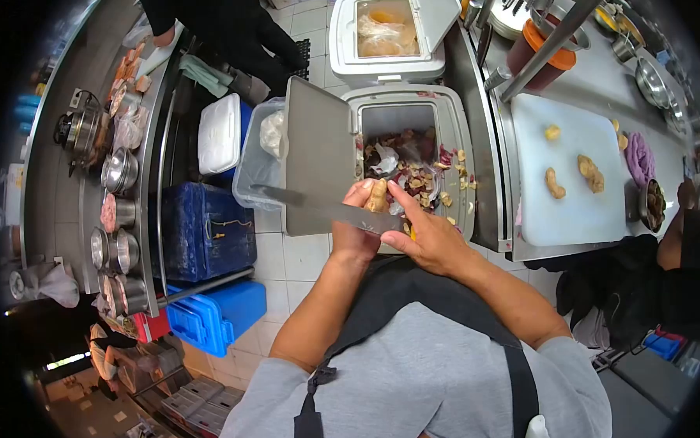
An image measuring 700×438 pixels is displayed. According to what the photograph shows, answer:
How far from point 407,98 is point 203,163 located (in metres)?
1.15

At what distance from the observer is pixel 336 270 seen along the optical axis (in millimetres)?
351

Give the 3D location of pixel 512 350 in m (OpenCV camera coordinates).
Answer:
(0.174, 0.143, 0.187)

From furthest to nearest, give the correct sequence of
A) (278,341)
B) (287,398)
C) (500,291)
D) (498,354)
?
(278,341) → (500,291) → (287,398) → (498,354)

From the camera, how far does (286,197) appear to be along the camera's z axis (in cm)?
27.3

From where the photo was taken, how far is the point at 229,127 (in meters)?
1.13

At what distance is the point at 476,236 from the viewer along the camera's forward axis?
1.913ft

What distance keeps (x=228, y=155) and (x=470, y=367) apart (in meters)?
1.32

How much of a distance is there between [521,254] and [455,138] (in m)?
0.36

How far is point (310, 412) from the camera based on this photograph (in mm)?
165

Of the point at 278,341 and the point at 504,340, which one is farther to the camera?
the point at 278,341

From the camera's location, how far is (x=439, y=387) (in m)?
0.16

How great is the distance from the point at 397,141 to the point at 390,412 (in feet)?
3.04

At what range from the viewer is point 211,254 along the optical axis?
104.3 cm

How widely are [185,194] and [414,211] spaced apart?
1102 mm

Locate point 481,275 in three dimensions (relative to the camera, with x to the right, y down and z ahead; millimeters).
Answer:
(184, 80, 295)

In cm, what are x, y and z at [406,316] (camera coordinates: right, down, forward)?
(6.6, 11.6, 26.5)

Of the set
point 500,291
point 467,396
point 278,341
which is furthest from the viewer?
point 278,341

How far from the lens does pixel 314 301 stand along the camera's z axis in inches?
13.92

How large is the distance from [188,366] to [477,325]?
2.63m

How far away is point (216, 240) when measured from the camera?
3.569ft

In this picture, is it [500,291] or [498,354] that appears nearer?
[498,354]

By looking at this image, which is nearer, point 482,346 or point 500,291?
point 482,346
